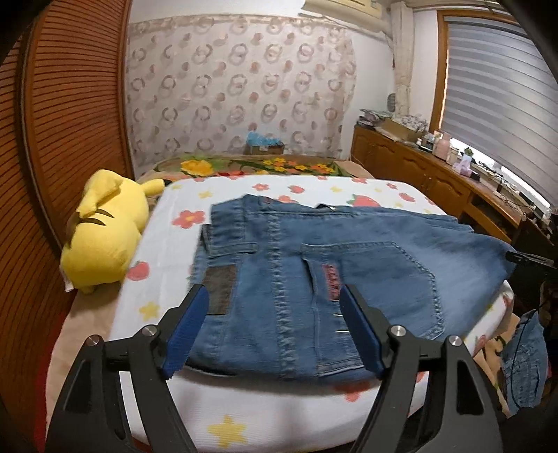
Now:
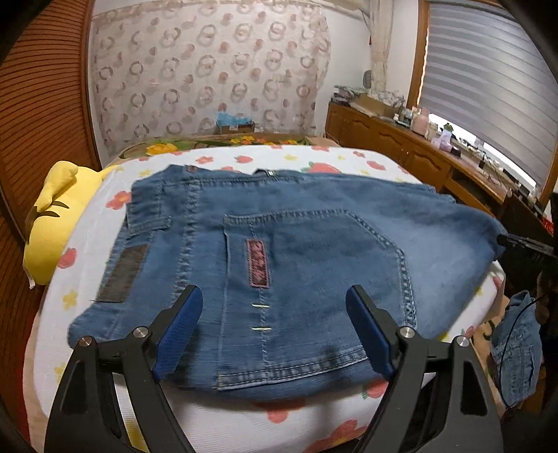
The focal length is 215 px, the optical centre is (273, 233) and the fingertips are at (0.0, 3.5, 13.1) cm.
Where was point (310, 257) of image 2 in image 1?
[370, 279]
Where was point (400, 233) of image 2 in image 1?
[431, 260]
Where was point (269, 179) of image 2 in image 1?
[332, 214]
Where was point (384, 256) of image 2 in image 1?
[420, 279]
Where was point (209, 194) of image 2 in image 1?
[286, 224]
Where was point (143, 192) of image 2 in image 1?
[222, 217]
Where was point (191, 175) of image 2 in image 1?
[269, 206]
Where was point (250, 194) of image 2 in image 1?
[318, 226]
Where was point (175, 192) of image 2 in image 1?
[256, 220]
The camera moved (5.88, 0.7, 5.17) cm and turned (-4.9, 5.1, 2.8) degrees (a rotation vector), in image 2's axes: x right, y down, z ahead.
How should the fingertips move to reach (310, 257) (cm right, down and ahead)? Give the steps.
In image 1: (370, 279)
Lens distortion: too large to triangulate
Estimated depth ~ 17.9 cm
Right of the camera = (x - centre x) * depth / focal length = (310 - 273) * 17.9 / 215 = 3.1 cm
Down from the camera = (y - centre y) * depth / focal length = (257 - 233) * 17.9 / 215 = 2.0 cm
From the fingertips = (right, down, depth) - fingertips = (3.1, 2.0, 17.9) - (0.0, 3.5, 13.1) = (3.1, -1.5, 4.8) cm
Would the fingertips close on that exact spot? no
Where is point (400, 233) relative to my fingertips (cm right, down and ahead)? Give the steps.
In image 1: (431, 260)
Lens distortion: too large to triangulate
Estimated depth ~ 21.4 cm
Right of the camera ~ 14.4 cm
Down from the camera ~ 0.0 cm
From the fingertips = (right, down, depth) - fingertips = (14.4, 0.0, 21.4) - (0.0, 3.5, 13.1) = (14.4, -3.5, 8.3) cm
Would the fingertips close on that exact spot? no
